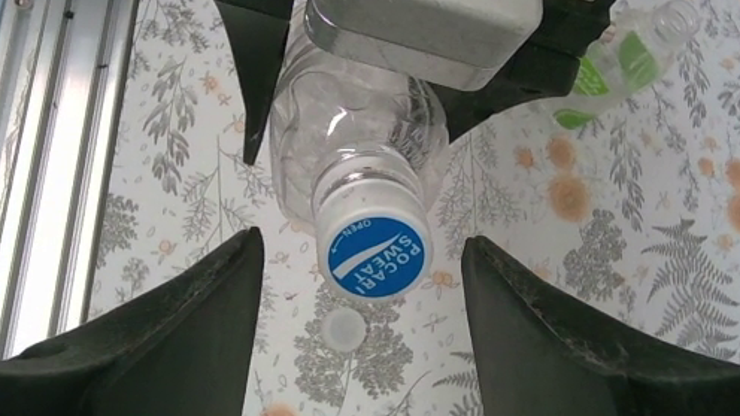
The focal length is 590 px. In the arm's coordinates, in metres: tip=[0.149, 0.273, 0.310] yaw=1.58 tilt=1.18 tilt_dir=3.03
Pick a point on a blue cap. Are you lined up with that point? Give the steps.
Blue cap: pixel (373, 239)
Where the gripper would land if lowered straight down: (361, 247)
Gap right in the image: about 0.002 m
Gap up in the image: about 0.001 m
Image right, in the arm's axes = (cos(yaw), sin(yaw)) = (cos(1.58), sin(1.58)) = (-0.009, 1.000)
Image up, in the arm's axes = (-sin(yaw), cos(yaw)) = (-1.000, -0.009)
Move = gap right * image right + gap up * image up = 0.002 * (-0.009, 1.000) + 0.001 * (-1.000, -0.009) = (-0.001, 0.002) m
Target = tip + move = (0.149, 0.273) + (-0.001, 0.002) = (0.148, 0.275) m
Distance to move = sqrt((-0.001)^2 + 0.002^2) = 0.002 m
Lined up (within 0.02 m)? 0.002 < 0.02, so yes
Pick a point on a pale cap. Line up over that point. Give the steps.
Pale cap: pixel (343, 331)
Where the gripper would land if lowered straight down: (361, 247)
Gap right in the image: about 0.068 m, ignoring height (the point only appears left of the landing spot because of the viewpoint)
Gap up in the image: about -0.011 m
Image right, in the arm's axes = (cos(yaw), sin(yaw)) = (cos(1.58), sin(1.58)) = (-0.009, 1.000)
Image up, in the arm's axes = (-sin(yaw), cos(yaw)) = (-1.000, -0.009)
Move = gap right * image right + gap up * image up = 0.068 * (-0.009, 1.000) + (-0.011) * (-1.000, -0.009) = (0.010, 0.068) m
Target = tip + move = (0.149, 0.273) + (0.010, 0.068) = (0.159, 0.341) m
Distance to move = sqrt(0.010^2 + 0.068^2) = 0.069 m
Lined up to begin with (within 0.02 m)? 0.069 >= 0.02, so no
